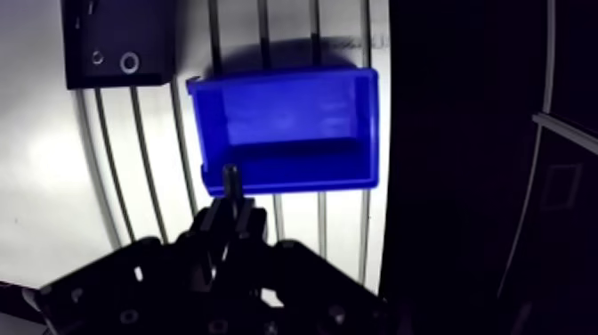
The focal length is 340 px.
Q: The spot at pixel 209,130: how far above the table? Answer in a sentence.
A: It's 0.9 inches up.
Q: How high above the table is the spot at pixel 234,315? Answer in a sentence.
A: It's 11.0 inches up.
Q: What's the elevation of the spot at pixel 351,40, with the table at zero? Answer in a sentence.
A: It's 0.0 inches up.
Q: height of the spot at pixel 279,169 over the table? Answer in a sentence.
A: It's 1.7 inches up.
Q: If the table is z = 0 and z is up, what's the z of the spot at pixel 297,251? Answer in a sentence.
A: It's 9.4 inches up.
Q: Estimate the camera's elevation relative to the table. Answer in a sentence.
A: The camera is at 13.5 inches.
